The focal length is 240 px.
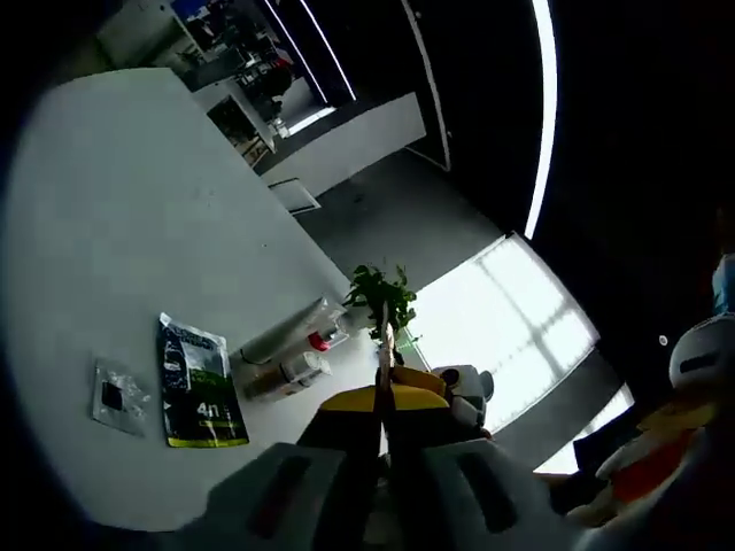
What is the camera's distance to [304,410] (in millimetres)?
390

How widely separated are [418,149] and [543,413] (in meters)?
4.072

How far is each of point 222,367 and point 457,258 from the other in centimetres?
278.8

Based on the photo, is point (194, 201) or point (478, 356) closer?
point (194, 201)

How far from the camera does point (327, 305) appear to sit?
286 millimetres

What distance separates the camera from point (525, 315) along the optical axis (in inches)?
87.16

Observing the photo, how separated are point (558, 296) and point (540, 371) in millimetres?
869

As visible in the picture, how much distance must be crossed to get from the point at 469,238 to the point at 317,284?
236.8 centimetres

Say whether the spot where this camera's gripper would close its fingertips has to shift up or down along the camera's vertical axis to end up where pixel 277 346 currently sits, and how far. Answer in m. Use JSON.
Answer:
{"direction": "down", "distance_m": 0.042}

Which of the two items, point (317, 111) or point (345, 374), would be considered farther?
point (317, 111)

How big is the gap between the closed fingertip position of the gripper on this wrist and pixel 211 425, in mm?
226

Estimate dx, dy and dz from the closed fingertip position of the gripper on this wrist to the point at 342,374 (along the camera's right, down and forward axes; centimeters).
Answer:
(-8.3, 24.3, 54.2)

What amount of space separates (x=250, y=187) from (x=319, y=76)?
17.574 ft

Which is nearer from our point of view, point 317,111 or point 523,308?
point 523,308

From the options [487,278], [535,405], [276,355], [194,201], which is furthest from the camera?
[487,278]

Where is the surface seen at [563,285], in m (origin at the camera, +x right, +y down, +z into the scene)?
(2.214, 0.122, 2.157)

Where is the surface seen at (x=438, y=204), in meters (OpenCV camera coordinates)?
(0.907, -0.958, 3.143)

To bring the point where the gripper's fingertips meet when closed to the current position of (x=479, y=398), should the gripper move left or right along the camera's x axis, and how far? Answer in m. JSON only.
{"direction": "right", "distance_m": 0.114}

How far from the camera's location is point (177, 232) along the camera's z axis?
0.310 metres

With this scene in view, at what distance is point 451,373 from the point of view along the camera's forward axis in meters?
0.248

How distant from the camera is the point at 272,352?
291 millimetres

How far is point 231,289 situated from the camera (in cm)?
40.1

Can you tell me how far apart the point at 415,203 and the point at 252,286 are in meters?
3.066

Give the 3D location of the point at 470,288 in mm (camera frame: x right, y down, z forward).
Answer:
(1107, 157, 2569)

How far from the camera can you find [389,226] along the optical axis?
317.5 cm

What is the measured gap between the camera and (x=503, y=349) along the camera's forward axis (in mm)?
2150

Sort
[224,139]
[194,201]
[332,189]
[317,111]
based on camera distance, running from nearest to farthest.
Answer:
[194,201] → [224,139] → [332,189] → [317,111]
